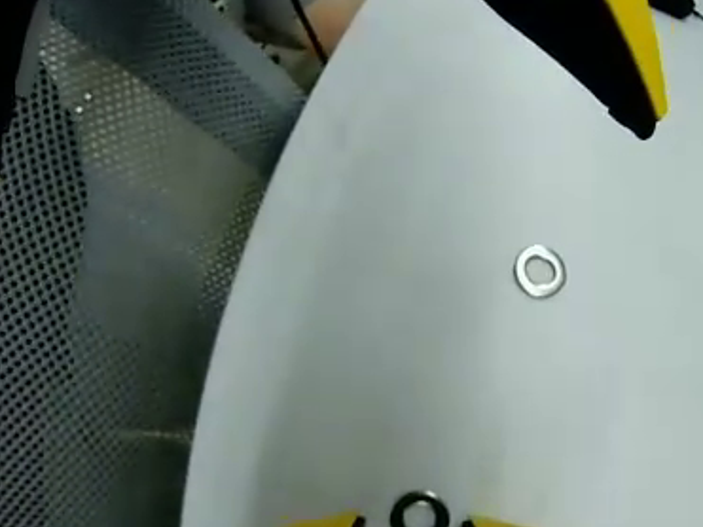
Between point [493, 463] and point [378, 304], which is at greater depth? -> Point [378, 304].
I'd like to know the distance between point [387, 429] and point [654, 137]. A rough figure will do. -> 18 centimetres.
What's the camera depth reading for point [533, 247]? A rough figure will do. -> 14 centimetres.
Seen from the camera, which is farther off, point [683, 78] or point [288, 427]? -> Point [683, 78].
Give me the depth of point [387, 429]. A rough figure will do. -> 12 centimetres.
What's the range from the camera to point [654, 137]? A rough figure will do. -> 15 centimetres.
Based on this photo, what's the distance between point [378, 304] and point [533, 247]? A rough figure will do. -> 6 centimetres.
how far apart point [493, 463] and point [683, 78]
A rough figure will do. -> 24 centimetres.
